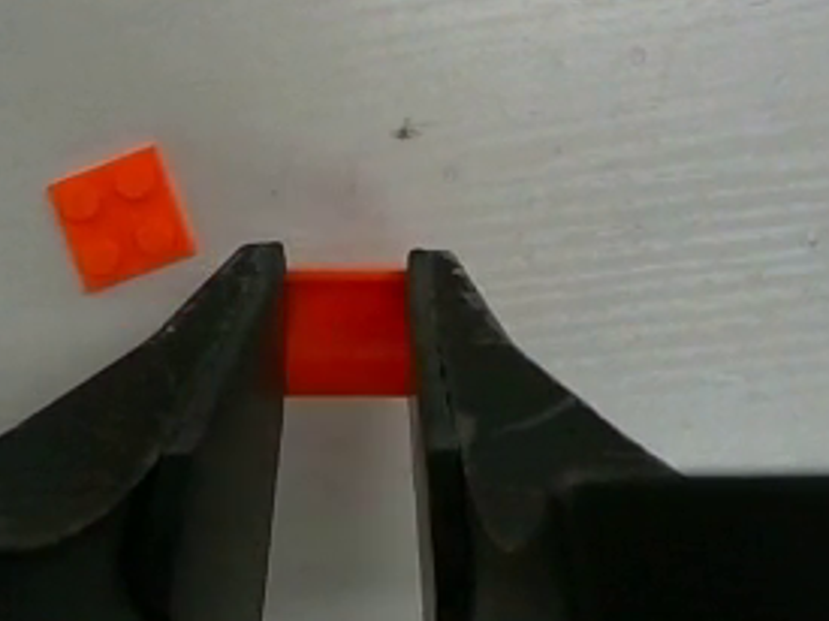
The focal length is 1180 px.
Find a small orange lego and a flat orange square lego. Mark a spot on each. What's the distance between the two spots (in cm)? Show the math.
Small orange lego: pixel (345, 330), depth ~ 14.7 cm
Flat orange square lego: pixel (119, 215), depth ~ 16.3 cm
Difference across the image ~ 3.5 cm
Depth difference = 16.3 - 14.7 = 1.6 cm
Total distance = sqrt(difference across the image**2 + depth difference**2) = sqrt(3.5**2 + 1.6**2) = 3.8 cm
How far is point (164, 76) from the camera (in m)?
0.166
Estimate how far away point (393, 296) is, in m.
0.149
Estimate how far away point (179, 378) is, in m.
0.099
